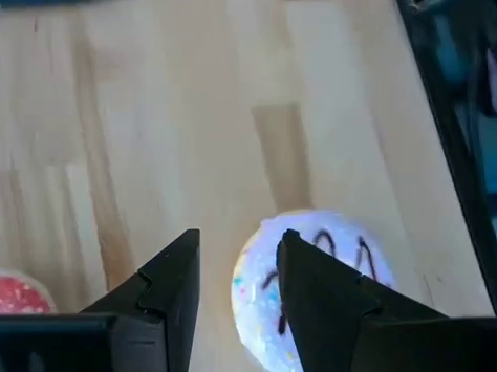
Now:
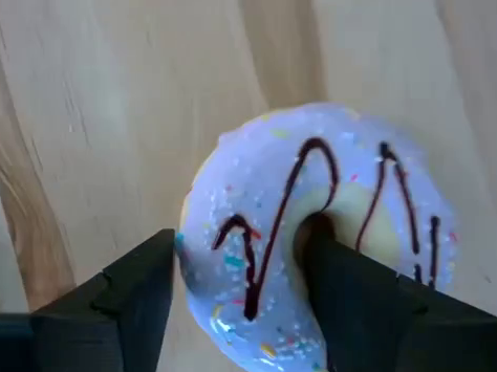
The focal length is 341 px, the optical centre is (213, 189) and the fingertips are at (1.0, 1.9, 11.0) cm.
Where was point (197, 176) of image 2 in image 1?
[247, 244]
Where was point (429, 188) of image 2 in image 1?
[385, 267]
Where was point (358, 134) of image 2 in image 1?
[345, 229]
